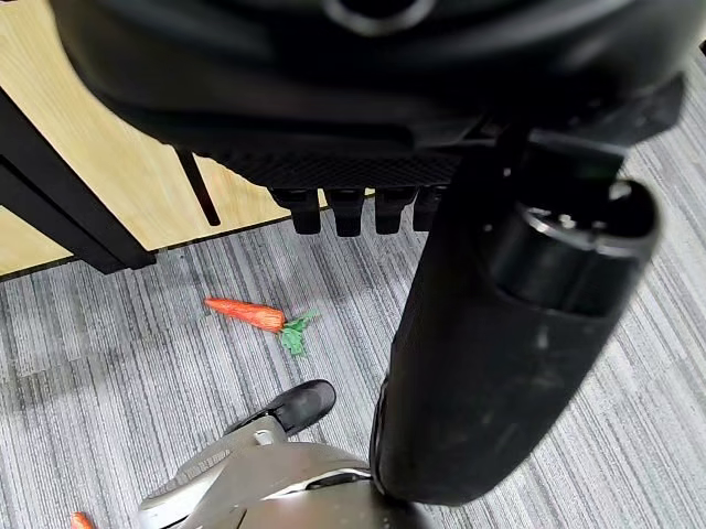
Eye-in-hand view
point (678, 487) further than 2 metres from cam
no
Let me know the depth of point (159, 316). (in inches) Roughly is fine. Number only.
24
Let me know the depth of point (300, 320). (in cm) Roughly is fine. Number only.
65
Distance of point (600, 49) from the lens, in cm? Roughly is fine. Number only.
4
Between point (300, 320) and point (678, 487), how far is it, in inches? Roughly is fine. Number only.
33
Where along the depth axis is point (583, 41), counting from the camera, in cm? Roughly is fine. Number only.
4
